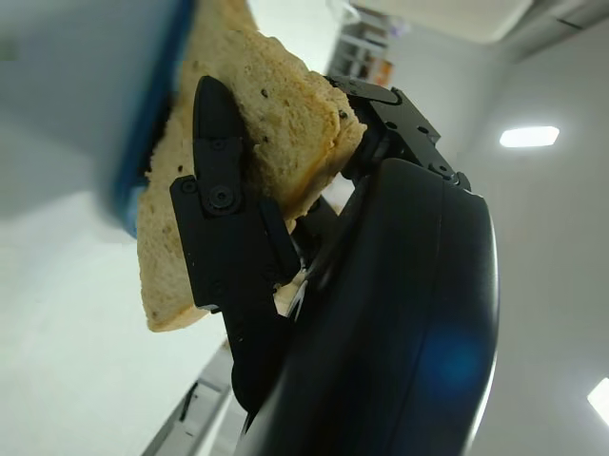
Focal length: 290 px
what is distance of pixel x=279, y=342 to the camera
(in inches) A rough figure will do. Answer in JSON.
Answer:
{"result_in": 3}
